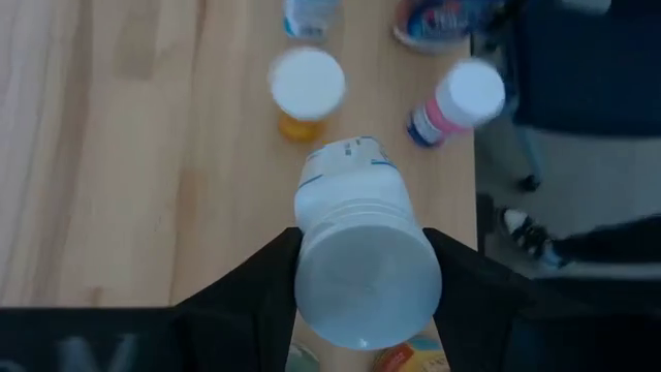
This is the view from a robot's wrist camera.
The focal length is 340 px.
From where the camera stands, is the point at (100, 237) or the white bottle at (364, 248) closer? the white bottle at (364, 248)
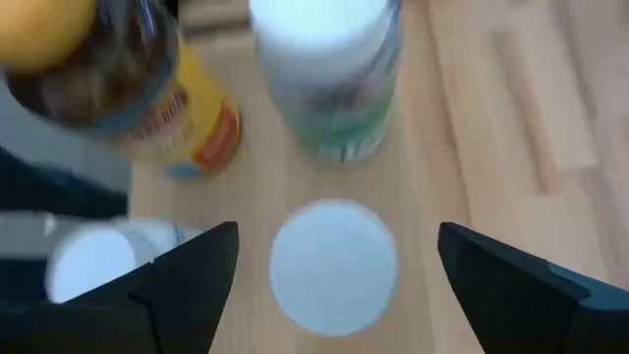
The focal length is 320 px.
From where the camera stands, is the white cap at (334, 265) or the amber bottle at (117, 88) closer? the white cap
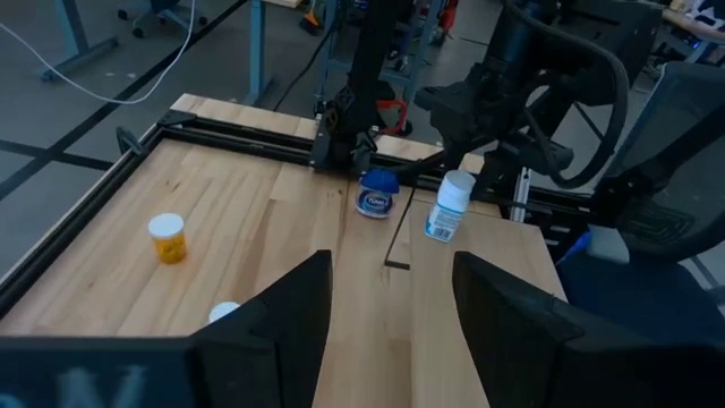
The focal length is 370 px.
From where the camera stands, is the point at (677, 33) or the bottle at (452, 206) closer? the bottle at (452, 206)
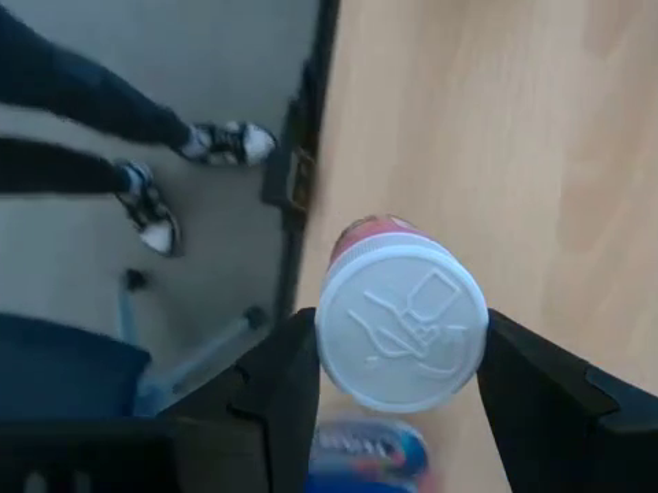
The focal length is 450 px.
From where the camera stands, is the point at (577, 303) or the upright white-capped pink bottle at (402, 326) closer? the upright white-capped pink bottle at (402, 326)
